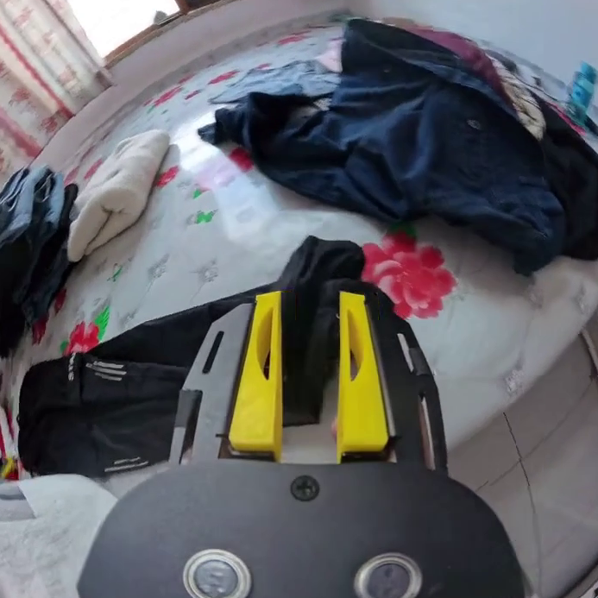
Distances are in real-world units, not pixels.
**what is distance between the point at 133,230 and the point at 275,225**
Estimated: 391 mm.

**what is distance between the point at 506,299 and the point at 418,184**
Estimated: 197 mm.

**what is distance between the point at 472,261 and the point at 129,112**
Estimated: 1827 mm.

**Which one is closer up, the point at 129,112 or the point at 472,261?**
The point at 472,261, it seems.

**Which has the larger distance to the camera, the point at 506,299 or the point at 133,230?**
That's the point at 133,230.

